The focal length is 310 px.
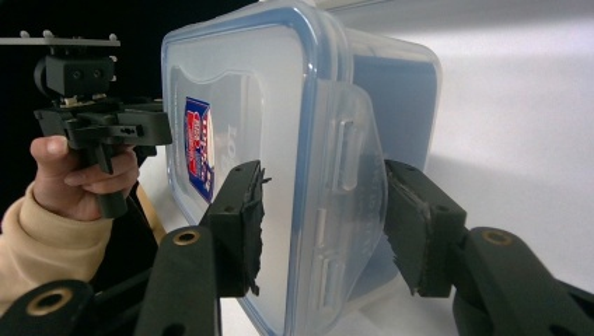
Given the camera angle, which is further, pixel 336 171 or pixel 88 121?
pixel 88 121

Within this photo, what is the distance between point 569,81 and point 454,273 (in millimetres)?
133

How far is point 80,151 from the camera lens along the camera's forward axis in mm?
253

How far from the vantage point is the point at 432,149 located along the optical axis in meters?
0.173

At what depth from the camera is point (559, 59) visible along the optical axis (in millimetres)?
149

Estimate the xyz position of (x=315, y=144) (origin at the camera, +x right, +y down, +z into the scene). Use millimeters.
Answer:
(5, -6, 76)

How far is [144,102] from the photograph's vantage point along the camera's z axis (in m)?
0.298

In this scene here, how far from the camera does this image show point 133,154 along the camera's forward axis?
0.940 feet

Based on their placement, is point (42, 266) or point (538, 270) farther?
point (42, 266)

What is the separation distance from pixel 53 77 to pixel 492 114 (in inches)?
12.52

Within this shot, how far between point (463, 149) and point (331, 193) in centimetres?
11.3

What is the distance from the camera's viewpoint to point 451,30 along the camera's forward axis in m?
0.203

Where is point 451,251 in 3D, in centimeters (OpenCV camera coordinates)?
(3.5, 1.9, 6.9)

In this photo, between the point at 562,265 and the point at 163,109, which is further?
the point at 163,109

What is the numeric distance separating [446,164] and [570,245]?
2.44 inches

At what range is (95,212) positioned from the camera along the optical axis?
12.01 inches

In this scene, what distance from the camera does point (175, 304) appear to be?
45mm

